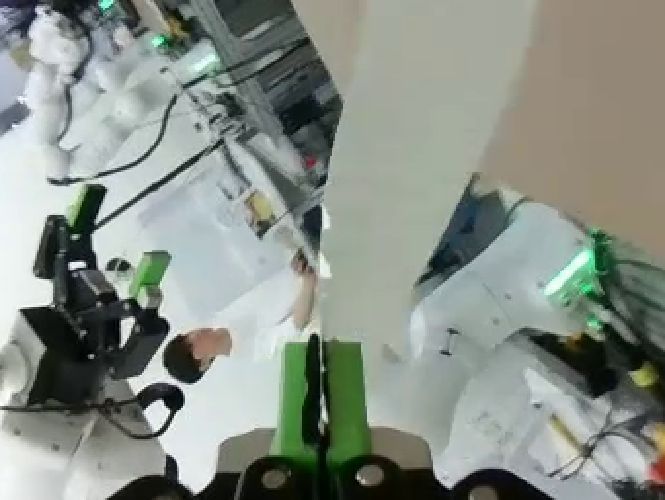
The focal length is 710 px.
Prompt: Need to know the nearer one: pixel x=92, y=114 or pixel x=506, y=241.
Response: Pixel x=506, y=241, it seems.

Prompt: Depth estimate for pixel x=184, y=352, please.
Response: Estimated at 302.9cm.

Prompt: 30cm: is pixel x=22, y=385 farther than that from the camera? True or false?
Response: True.

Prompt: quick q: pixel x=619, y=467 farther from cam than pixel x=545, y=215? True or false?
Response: True.

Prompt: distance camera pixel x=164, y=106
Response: I'd say 239.7cm.

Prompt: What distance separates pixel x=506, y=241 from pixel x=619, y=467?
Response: approx 49.1cm

